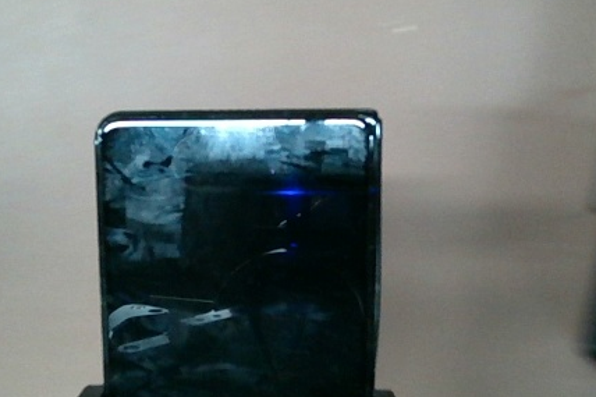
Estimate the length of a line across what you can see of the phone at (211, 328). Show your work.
Actual size ≈ 6.9 cm
Opposite edges: (103, 328), (376, 328)
Size in pixels = 376 - 103 = 273 px
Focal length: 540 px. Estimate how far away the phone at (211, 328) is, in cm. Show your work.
Depth = focal length · actual size / size in pixels = 540 · 6.9 / 273 = 13.6 cm
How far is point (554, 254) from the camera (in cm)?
36.1
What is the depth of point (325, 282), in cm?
13.3
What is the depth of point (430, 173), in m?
0.35
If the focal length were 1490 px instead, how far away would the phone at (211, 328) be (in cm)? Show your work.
Depth = focal length · actual size / size in pixels = 1490 · 6.9 / 273 = 37.7 cm
